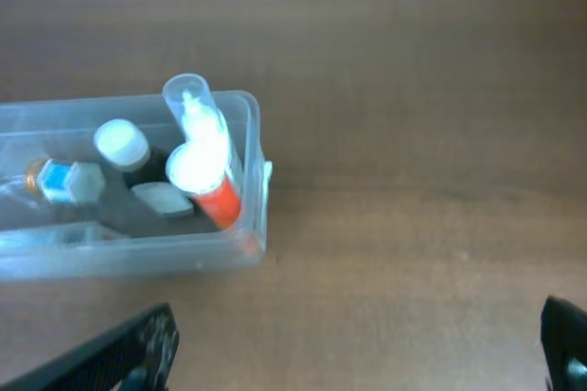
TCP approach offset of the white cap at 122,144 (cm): 17.3
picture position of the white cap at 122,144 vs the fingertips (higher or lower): higher
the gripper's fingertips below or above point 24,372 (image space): above
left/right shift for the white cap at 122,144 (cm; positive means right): -16.3
